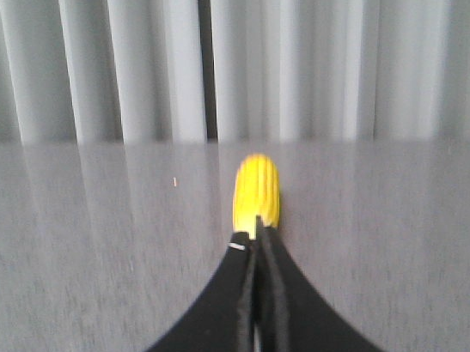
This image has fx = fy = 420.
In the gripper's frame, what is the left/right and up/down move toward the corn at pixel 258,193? right by 0.4 centimeters and down by 11.5 centimeters
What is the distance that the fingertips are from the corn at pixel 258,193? 29.2 centimeters
